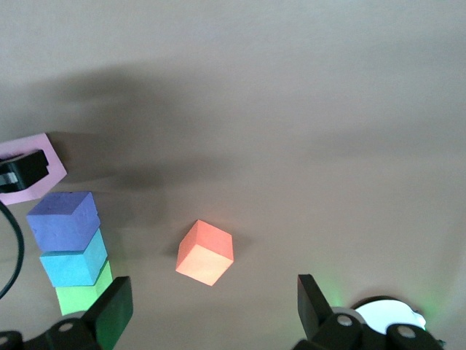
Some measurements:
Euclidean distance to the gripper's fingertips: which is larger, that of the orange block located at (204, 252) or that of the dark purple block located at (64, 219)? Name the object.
the dark purple block

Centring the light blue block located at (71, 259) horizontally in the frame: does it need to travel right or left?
right

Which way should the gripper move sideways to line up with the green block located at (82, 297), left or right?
left

